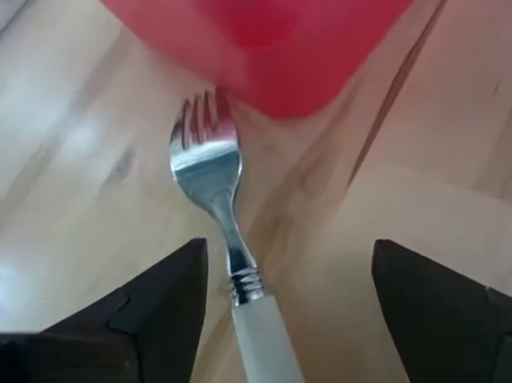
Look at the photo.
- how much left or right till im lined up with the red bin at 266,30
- 0.8cm to the left
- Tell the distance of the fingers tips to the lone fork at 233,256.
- Roughly 2.1cm
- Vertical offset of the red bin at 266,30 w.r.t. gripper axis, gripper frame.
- 5.9cm up
